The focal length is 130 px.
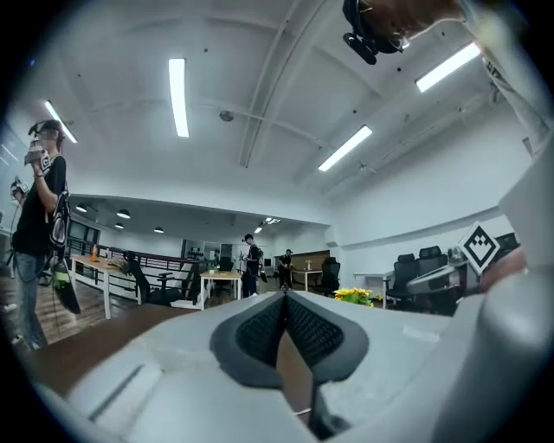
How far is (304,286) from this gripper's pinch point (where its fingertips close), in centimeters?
446.3

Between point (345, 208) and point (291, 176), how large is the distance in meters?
1.72

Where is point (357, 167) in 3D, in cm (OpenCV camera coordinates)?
(175.4, -129.6, 257.1)

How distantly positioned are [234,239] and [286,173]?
10.445 ft

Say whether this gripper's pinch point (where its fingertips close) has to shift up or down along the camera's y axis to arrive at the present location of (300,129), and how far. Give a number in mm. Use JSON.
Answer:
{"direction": "up", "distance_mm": 1823}

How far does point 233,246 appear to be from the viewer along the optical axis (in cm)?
485.6

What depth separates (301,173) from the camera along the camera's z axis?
3.31m

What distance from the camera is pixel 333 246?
136.45 inches

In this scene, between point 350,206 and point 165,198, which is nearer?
point 165,198

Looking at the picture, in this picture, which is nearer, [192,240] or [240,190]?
[240,190]

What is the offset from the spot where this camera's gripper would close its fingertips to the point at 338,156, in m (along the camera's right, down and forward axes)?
(0.998, -1.235, 1.885)

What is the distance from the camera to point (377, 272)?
7.407ft

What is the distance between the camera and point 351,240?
3021mm

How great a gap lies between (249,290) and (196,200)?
222.4 cm

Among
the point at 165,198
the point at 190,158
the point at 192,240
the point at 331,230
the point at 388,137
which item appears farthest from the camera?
the point at 192,240

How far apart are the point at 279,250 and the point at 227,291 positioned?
2.50m

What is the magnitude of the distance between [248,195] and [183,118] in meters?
1.93

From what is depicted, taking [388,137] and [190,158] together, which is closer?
[388,137]

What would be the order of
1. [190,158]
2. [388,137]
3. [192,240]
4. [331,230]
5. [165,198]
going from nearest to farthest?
[388,137] → [165,198] → [190,158] → [331,230] → [192,240]

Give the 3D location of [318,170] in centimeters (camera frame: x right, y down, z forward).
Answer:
(94.6, -129.5, 294.7)

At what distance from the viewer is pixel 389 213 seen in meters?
2.19

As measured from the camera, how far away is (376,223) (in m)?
2.46

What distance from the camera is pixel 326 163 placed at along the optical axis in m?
2.19

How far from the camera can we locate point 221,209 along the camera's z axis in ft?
8.81

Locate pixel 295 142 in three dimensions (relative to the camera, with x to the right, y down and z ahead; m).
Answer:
(0.328, -1.705, 2.431)

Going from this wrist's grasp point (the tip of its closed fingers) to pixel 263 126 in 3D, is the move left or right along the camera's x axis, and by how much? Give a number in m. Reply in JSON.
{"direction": "left", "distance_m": 0.302}

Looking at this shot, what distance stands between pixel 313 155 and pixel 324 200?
1.40m
